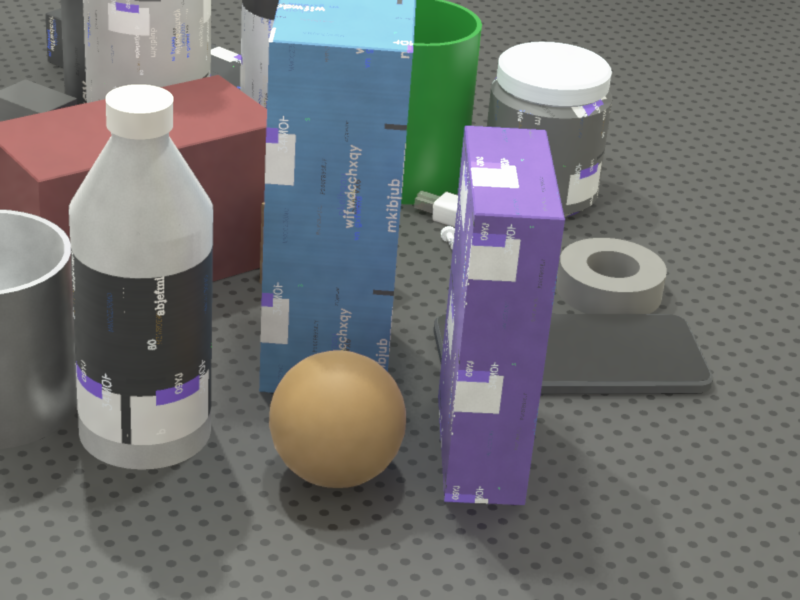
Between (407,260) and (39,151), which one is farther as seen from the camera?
(407,260)

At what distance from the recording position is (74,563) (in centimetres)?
73.1

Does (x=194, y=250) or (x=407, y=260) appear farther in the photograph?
(x=407, y=260)

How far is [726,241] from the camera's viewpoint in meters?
1.03

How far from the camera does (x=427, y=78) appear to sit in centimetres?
100.1

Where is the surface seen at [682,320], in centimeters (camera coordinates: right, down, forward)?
(16.4, 1.2, 93.1)

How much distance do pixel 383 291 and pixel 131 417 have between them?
0.468 ft

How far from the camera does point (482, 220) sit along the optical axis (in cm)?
70.4

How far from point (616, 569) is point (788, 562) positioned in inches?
3.34

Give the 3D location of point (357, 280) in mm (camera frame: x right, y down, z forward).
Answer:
(-22, -10, 817)

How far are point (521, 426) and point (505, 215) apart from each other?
0.11 metres

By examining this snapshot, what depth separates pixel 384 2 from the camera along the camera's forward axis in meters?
0.80

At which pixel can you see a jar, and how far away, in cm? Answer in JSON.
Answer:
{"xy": [558, 107], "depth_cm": 100.1}

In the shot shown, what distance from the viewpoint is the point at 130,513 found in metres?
0.76

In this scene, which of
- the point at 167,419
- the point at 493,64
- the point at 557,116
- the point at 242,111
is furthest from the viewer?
the point at 493,64

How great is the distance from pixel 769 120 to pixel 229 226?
467 millimetres

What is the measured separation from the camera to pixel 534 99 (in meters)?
1.00

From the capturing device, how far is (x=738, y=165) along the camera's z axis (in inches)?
44.47
